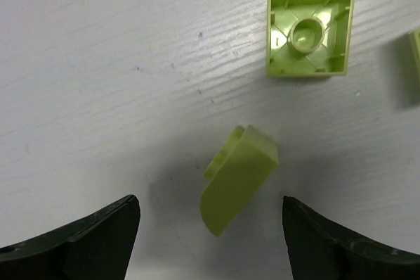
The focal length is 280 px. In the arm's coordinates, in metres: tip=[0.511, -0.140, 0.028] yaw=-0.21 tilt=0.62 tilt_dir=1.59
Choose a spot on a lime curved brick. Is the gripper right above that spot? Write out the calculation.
Lime curved brick: pixel (237, 182)
Going straight down, the gripper lands at: (209, 202)
Gap right in the image ≈ 0.017 m
Gap up in the image ≈ 0.020 m
Image right, in the arm's axes = (cos(yaw), sin(yaw)) = (cos(-0.21), sin(-0.21)) = (0.978, -0.208)
Image up, in the arm's axes = (-sin(yaw), cos(yaw)) = (0.208, 0.978)
Move = gap right * image right + gap up * image up = 0.017 * (0.978, -0.208) + 0.020 * (0.208, 0.978) = (0.021, 0.016) m
New position = tip + move = (0.511, -0.140) + (0.021, 0.016) = (0.532, -0.124) m
Distance to move = sqrt(0.021^2 + 0.016^2) = 0.026 m
Lined up (within 0.02 m)? 0.026 >= 0.02, so no
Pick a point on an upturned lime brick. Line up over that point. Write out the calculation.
Upturned lime brick: pixel (308, 37)
Going straight down, the gripper lands at: (209, 202)
Gap right in the image ≈ 0.044 m
Gap up in the image ≈ 0.080 m
Image right, in the arm's axes = (cos(yaw), sin(yaw)) = (cos(-0.21), sin(-0.21)) = (0.978, -0.208)
Image up, in the arm's axes = (-sin(yaw), cos(yaw)) = (0.208, 0.978)
Move = gap right * image right + gap up * image up = 0.044 * (0.978, -0.208) + 0.080 * (0.208, 0.978) = (0.060, 0.069) m
New position = tip + move = (0.511, -0.140) + (0.060, 0.069) = (0.571, -0.071) m
Distance to move = sqrt(0.060^2 + 0.069^2) = 0.091 m
Already lined up (within 0.02 m)? 0.091 >= 0.02, so no
